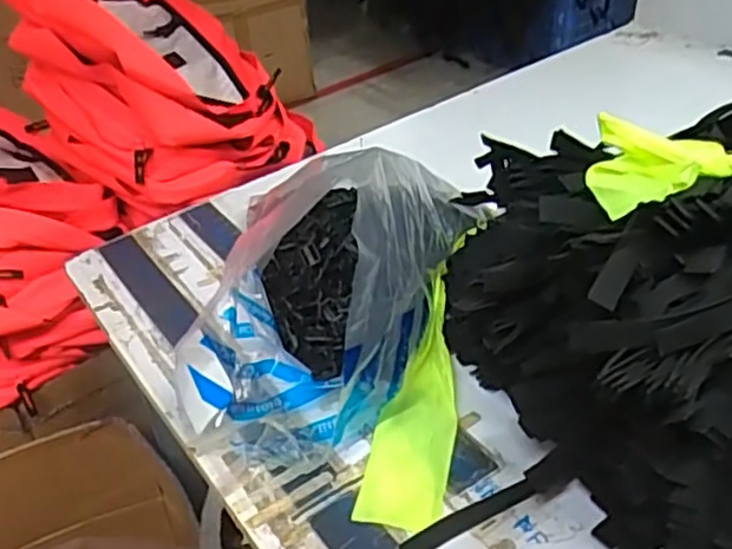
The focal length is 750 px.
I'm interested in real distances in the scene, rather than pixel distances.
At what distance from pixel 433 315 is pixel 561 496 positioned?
0.585 feet

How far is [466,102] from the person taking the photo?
1047mm

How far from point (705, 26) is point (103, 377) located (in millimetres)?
986

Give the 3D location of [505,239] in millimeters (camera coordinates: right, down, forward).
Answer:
(92, -23, 504)

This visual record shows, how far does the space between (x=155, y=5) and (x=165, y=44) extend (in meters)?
0.09

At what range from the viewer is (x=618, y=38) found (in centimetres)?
115.4

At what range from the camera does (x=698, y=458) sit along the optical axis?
41.9 centimetres

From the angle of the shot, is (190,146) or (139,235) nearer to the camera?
(139,235)

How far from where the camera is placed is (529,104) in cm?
107.9

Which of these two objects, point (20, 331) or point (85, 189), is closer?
point (20, 331)

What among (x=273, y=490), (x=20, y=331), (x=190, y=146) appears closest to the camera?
(x=273, y=490)

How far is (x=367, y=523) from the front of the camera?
49.4 cm

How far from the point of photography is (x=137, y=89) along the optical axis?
3.151 feet

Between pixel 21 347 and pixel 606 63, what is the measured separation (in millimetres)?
897

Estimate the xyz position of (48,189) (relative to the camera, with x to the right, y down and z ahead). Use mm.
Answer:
(-409, -109, 948)

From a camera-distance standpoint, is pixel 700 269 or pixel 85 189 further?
pixel 85 189

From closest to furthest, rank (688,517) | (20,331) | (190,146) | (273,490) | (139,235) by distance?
1. (688,517)
2. (273,490)
3. (139,235)
4. (20,331)
5. (190,146)

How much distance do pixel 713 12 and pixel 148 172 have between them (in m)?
0.82

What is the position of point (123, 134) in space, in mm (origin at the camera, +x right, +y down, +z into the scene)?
(-322, -186, 983)

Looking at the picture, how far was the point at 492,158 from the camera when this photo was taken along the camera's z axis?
643 millimetres

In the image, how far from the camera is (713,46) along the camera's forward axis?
110.0 centimetres

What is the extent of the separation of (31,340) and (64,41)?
1.260 feet

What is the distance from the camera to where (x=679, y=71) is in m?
1.09
